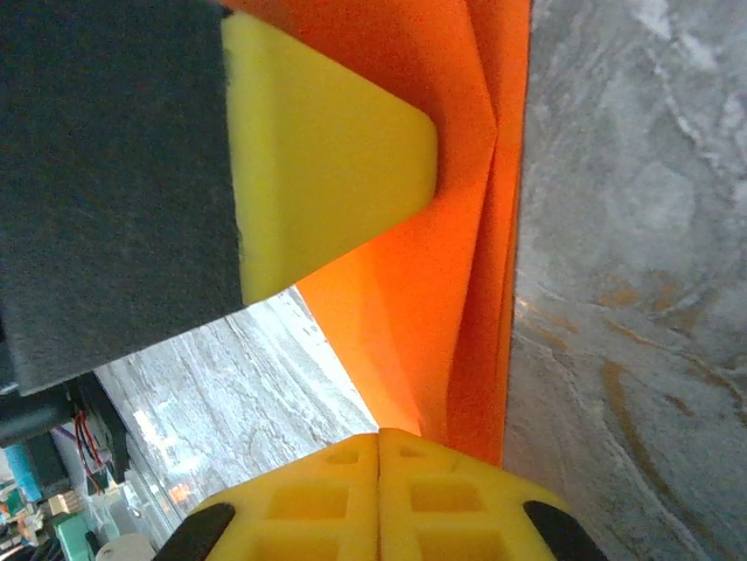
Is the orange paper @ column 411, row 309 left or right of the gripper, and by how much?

About 0.6 cm right, I think.

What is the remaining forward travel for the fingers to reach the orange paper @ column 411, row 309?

1.2 cm forward.

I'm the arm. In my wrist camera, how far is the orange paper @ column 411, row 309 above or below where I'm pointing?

Roughly 2.7 cm up.

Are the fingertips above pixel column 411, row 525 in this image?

Yes.

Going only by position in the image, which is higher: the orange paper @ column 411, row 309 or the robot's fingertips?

In the image, the orange paper @ column 411, row 309 appears higher than the robot's fingertips.

